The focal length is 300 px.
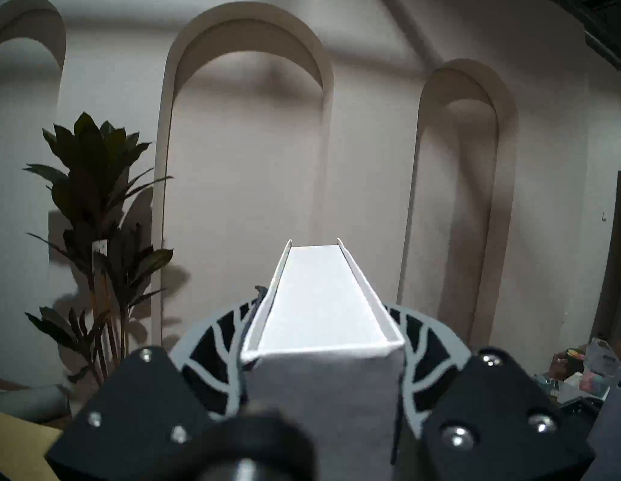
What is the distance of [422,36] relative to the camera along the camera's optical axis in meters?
1.427

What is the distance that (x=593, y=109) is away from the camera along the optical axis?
6.934 ft

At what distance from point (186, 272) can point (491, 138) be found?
212.6 centimetres

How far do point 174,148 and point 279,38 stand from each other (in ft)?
2.654

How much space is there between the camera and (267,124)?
1.525m

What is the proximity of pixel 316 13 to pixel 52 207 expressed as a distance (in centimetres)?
155.8

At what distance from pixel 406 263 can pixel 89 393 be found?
194.9 cm

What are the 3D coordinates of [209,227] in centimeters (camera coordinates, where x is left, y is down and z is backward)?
(54.0, -6.7, -156.1)

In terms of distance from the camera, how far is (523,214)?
1.782 m

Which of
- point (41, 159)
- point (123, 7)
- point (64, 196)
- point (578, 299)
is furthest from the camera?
point (578, 299)

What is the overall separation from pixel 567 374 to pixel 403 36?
9.571 feet

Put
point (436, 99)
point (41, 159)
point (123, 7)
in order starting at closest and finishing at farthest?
point (123, 7) → point (41, 159) → point (436, 99)

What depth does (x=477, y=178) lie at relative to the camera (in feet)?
6.148

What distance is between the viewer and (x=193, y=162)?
4.870ft

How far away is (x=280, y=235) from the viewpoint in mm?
1646

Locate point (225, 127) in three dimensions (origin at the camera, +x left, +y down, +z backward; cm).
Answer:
(44.5, -58.3, -148.4)

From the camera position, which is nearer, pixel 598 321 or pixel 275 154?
pixel 275 154

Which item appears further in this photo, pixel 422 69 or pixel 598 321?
pixel 598 321

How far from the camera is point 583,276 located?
2398 mm

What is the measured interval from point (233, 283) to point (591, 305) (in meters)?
3.470

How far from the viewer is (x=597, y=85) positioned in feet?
6.873

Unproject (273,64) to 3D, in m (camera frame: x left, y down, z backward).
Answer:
(0.203, -0.939, -1.471)
